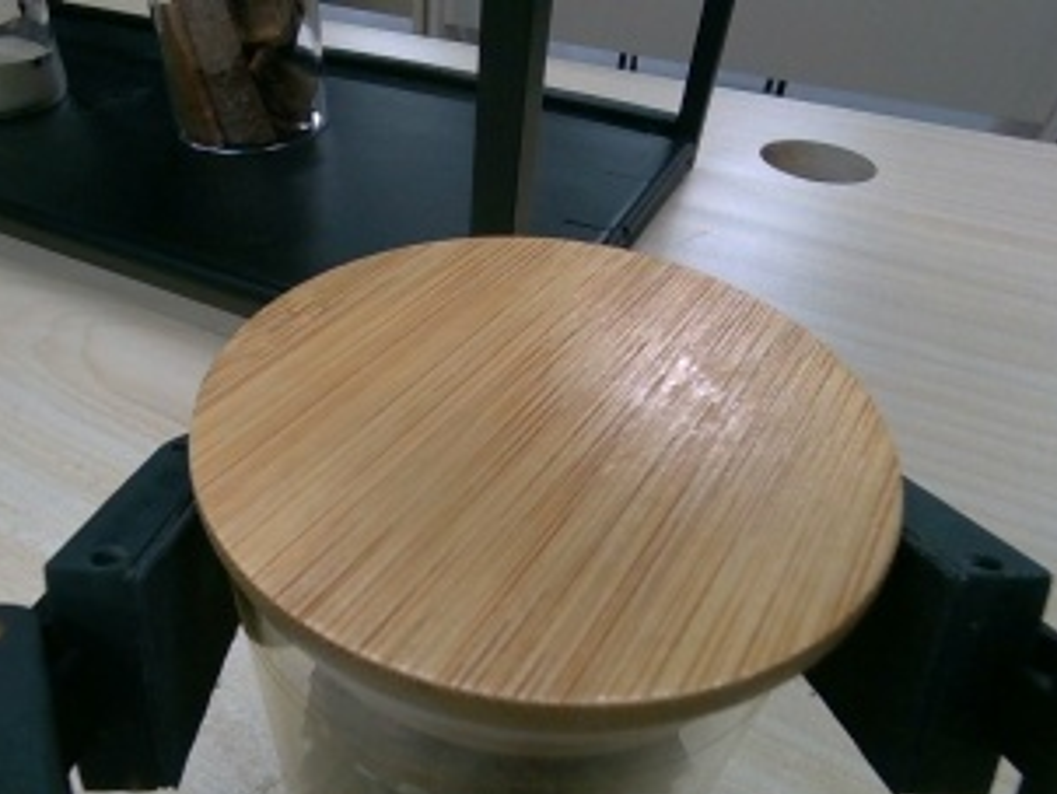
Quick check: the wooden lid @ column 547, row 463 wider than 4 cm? yes
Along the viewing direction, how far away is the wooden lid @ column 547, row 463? Looks like 60 mm.
